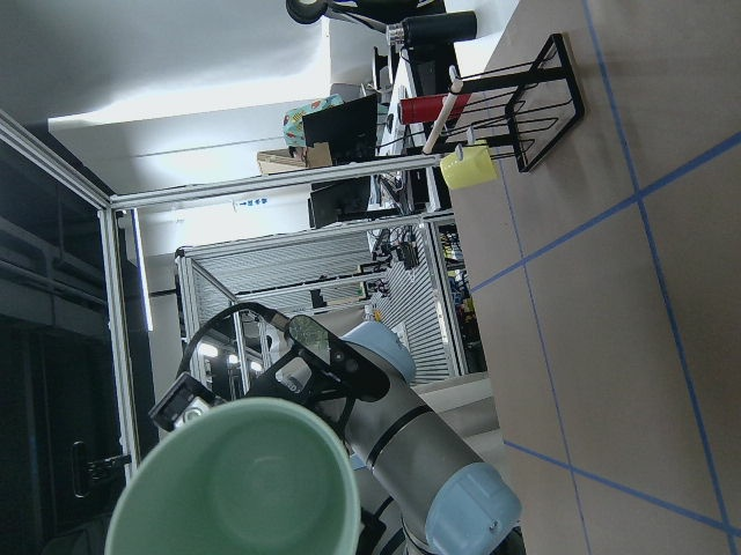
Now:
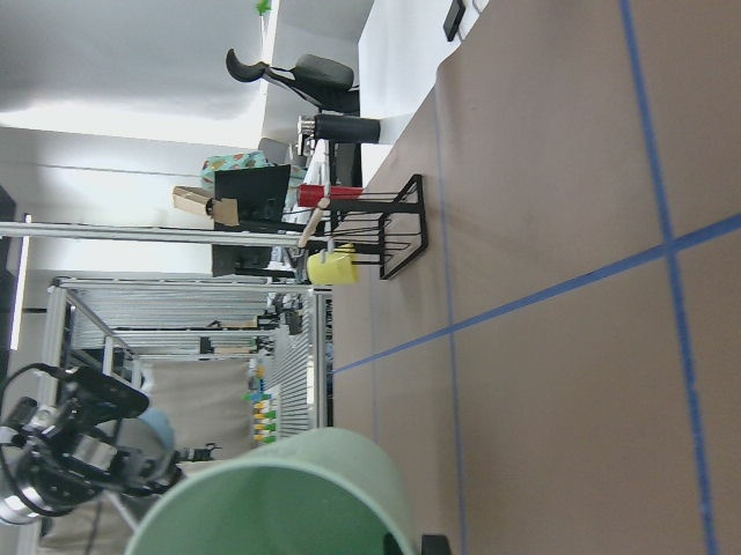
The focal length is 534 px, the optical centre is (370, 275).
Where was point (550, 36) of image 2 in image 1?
out of view
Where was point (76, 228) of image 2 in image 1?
[188, 189]
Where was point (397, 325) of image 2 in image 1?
[552, 216]
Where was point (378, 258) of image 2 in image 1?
[512, 149]
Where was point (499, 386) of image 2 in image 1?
[729, 241]
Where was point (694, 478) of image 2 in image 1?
out of view
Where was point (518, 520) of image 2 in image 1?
out of view
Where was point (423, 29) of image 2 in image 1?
out of view
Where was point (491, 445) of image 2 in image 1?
[723, 313]
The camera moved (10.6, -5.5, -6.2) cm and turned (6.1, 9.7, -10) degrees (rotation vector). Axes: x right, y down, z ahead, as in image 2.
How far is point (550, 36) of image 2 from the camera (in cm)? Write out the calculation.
Match in image 1: out of view, so can't triangulate
Estimated depth ≈ 56.5 cm
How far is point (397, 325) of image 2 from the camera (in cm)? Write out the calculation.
Match in image 1: (552, 216)
Lens distortion: small
Corrected for the turn = (552, 216) rotated by (-6.1, -9.7, 10) degrees = (458, 298)
Shift in x = 458 - 397 = 61 px
Pixels from centre = 458 - 370 = 88 px
Depth = (focal length × move right - pixels from centre × move ahead) / shift = (534 × 10.6 - 88 × (-6.2)) / 61 = (5660.4 - (-545.6)) / 61 = 6206 / 61 = 101.7 cm
